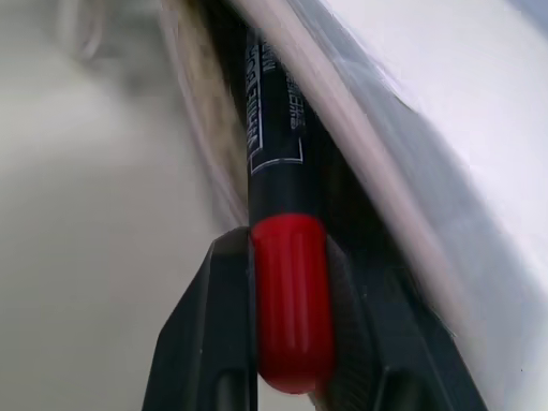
> What distance separates the spot at (x=449, y=310) from the camera in centimetres?
7.1cm
> What's the distance from my viewpoint to the red marker at (x=289, y=297) in centimetres?
7.3cm
> farther from camera: the spot at (x=274, y=152) than the spot at (x=261, y=303)? Return a boolean.
true
> Let me know the depth of the spot at (x=393, y=214). In centimetres, please.
7.7cm
> Estimate the camera's range to the spot at (x=316, y=386). In centimetres, please.
7.2cm
